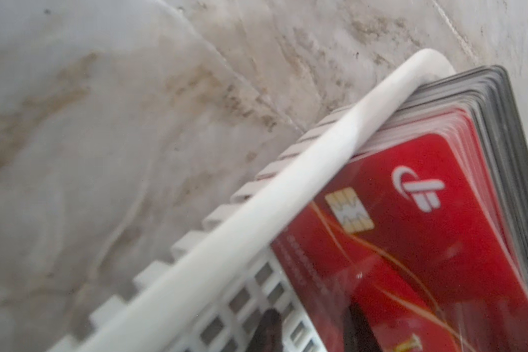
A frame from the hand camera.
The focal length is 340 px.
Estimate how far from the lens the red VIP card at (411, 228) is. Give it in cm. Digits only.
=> 7.4
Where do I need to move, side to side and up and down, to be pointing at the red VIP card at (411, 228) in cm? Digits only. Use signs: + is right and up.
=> [+2.1, +3.7]
